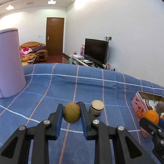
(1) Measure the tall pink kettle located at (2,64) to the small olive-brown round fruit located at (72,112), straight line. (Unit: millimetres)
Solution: 231
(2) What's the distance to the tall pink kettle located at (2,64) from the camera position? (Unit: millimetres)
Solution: 147
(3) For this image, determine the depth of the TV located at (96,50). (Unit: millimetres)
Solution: 1630
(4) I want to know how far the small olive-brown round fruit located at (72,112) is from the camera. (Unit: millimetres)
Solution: 102
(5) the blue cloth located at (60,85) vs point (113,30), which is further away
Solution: point (113,30)
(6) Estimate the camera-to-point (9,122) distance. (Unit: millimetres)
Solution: 119
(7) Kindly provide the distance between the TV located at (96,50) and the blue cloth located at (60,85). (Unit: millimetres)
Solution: 1561
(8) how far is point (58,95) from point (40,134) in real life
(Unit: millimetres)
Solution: 188
